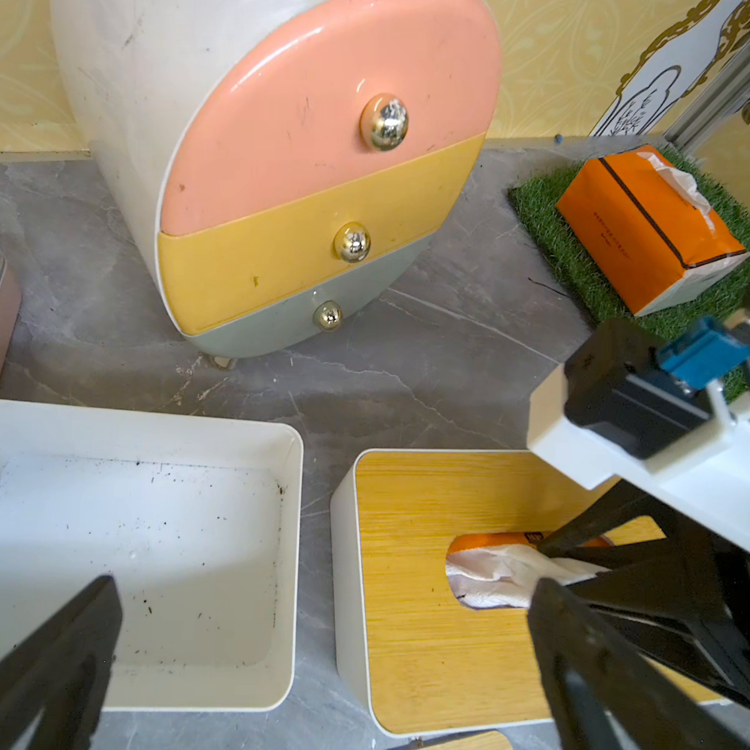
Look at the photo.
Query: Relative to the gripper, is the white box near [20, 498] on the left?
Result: yes
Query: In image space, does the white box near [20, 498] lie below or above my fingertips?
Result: above
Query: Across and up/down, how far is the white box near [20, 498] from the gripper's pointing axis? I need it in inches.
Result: left by 8.2 and down by 4.8
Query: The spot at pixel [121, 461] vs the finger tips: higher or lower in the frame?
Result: higher
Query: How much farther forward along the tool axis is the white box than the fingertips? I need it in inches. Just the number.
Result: 6.2
